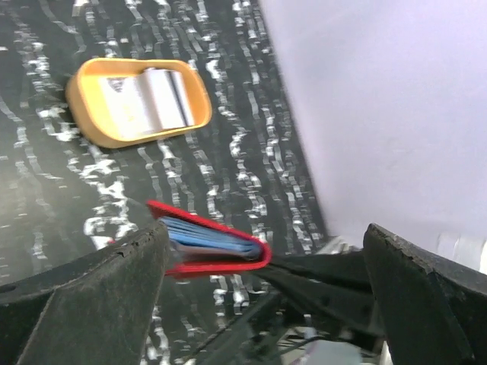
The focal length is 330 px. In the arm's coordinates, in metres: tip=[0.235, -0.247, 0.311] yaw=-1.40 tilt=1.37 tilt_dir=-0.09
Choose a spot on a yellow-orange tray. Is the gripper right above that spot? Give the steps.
Yellow-orange tray: at (84, 94)
Where the gripper would land: (26, 269)
Error right in the picture ≈ -0.001 m
Error up in the picture ≈ 0.183 m
Picture right, in the arm's axes = (cos(yaw), sin(yaw)) = (cos(-1.40), sin(-1.40)) = (0.170, -0.985)
Picture up, in the arm's axes = (-sin(yaw), cos(yaw)) = (0.985, 0.170)
Move = error right × picture right + error up × picture up = -0.001 × (0.170, -0.985) + 0.183 × (0.985, 0.170) = (0.180, 0.032) m
New position = tip + move = (0.235, -0.247) + (0.180, 0.032) = (0.415, -0.215) m
Distance to move = √(0.180² + 0.032²) = 0.183 m
Lined up (within 0.02 m)? 0.183 ≥ 0.02, so no
